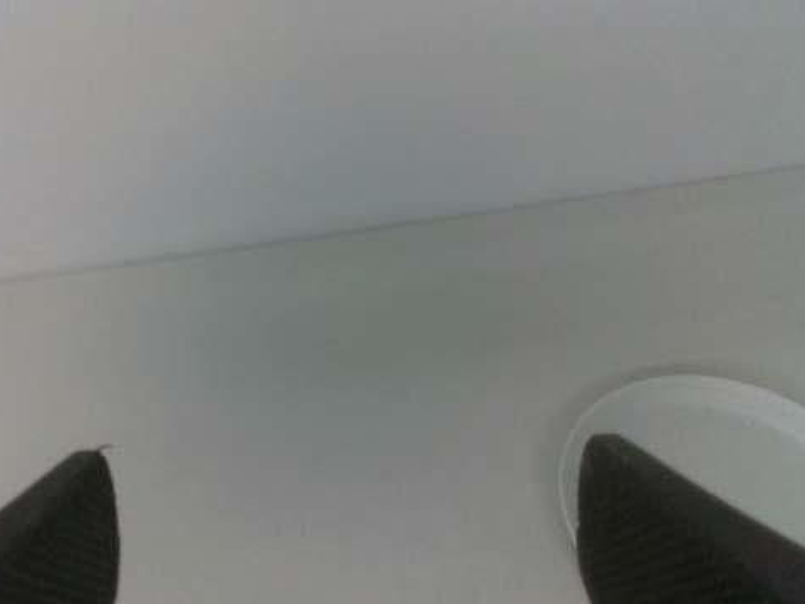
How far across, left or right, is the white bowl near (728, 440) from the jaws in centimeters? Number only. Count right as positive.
25.0

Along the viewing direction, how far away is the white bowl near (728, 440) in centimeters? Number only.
48.1

